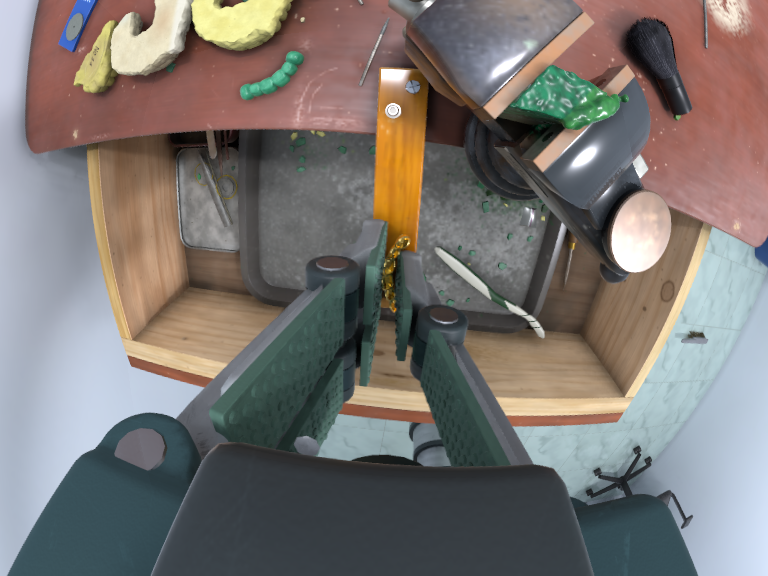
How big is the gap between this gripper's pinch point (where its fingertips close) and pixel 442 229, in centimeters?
21.1

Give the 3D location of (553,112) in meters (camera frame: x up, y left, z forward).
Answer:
(0.050, -0.048, 0.077)

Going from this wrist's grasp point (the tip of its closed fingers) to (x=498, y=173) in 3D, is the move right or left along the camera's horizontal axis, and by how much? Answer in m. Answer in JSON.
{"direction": "right", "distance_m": 0.061}

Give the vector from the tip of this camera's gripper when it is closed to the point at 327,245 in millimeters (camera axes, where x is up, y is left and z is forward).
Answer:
(49, 68, 204)

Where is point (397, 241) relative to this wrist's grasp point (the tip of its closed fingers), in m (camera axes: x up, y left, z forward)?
(0.024, -0.005, 0.002)

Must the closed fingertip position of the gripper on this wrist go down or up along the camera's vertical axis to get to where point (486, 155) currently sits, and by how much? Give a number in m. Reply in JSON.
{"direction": "up", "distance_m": 0.072}

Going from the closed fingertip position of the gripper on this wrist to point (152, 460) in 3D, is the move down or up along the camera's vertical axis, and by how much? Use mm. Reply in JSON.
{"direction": "down", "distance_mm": 28}

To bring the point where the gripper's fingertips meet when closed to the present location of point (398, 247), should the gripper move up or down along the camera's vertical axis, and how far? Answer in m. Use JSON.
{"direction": "up", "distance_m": 0.022}

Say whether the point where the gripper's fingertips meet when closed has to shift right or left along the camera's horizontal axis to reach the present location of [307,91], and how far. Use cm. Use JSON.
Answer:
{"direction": "left", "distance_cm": 4.7}

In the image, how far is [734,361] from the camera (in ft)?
3.98

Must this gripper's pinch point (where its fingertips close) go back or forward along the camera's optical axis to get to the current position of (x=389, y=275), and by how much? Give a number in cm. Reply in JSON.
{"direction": "forward", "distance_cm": 2.0}

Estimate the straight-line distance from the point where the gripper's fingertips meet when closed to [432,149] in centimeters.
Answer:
21.6

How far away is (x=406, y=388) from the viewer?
30.0 centimetres

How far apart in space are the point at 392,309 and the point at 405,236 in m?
0.04

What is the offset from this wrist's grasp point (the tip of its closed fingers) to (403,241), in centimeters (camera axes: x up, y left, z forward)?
(2.6, -0.8, 1.1)

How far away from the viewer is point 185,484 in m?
0.04

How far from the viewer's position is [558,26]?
0.223ft

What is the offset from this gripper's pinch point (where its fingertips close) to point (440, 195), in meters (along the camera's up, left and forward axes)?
(0.100, -0.059, 0.173)
